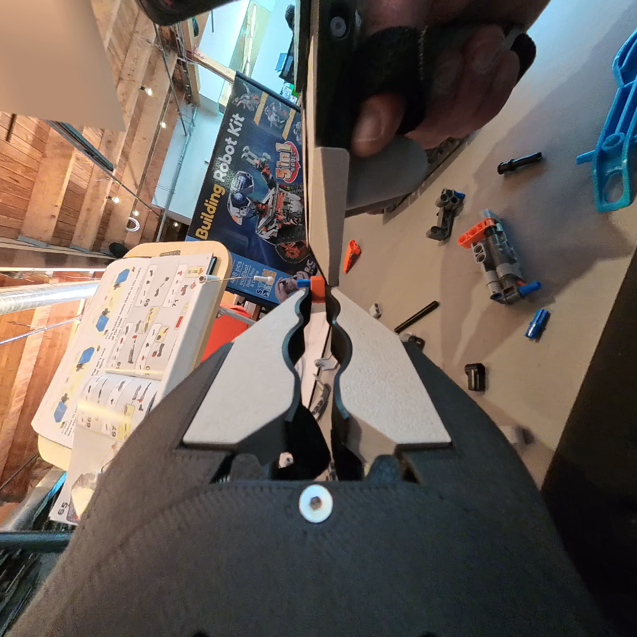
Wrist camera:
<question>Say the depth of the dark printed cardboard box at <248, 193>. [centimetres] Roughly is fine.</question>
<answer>44 cm.</answer>
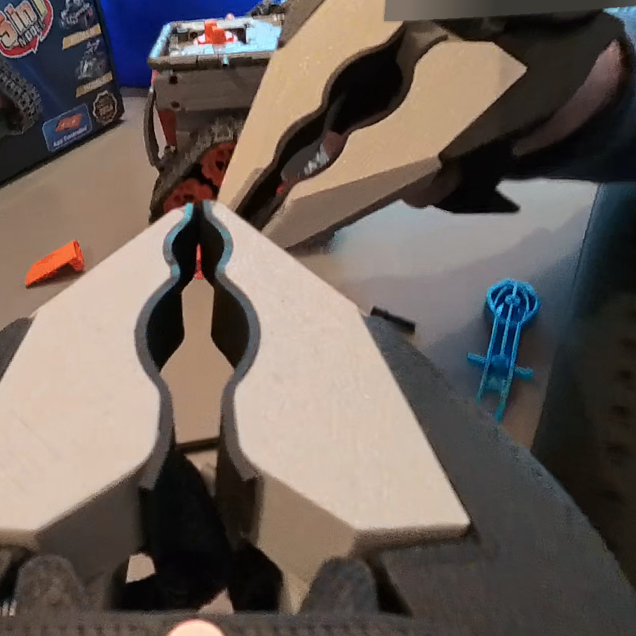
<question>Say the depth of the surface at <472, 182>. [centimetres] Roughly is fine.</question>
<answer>20 cm.</answer>
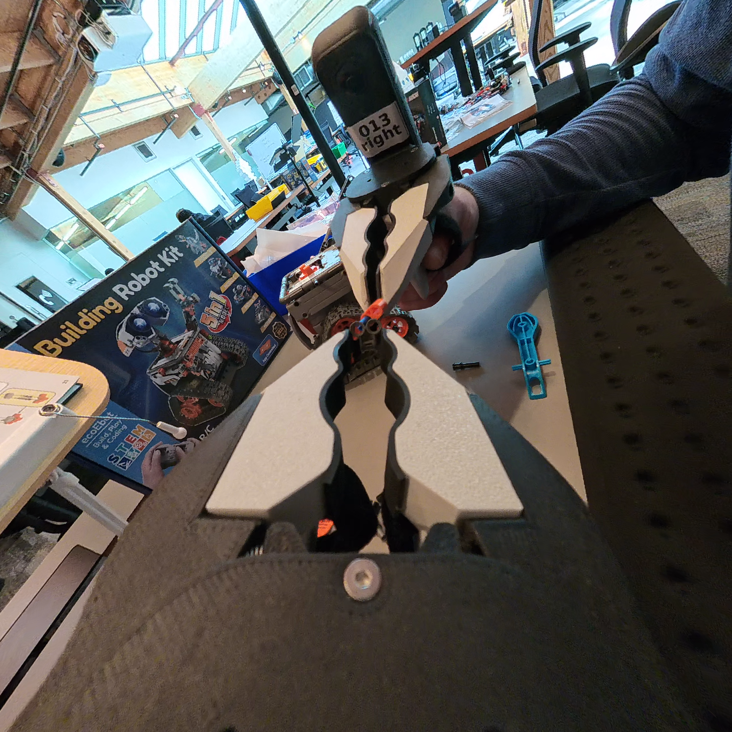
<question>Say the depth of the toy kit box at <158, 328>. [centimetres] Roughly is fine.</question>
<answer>39 cm.</answer>
